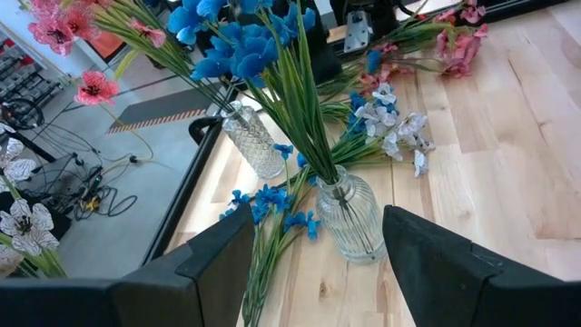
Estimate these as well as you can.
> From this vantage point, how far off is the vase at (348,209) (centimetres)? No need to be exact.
29
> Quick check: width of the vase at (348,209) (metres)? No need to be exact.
0.06
